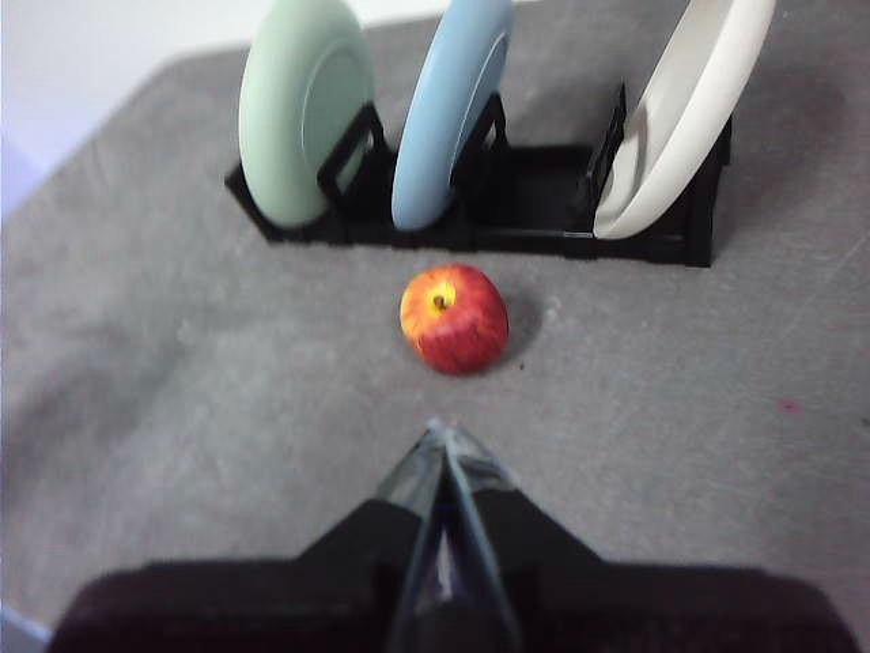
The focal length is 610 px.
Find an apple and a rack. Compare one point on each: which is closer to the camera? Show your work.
Apple: pixel (456, 320), depth ≈ 38.6 cm
Rack: pixel (544, 204), depth ≈ 50.4 cm
Comparison: 38.6 < 50.4
Closer: apple
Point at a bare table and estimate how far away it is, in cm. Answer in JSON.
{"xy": [178, 410], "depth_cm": 49.4}
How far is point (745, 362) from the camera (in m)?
0.373
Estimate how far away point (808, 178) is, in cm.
44.1
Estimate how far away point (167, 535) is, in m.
0.423
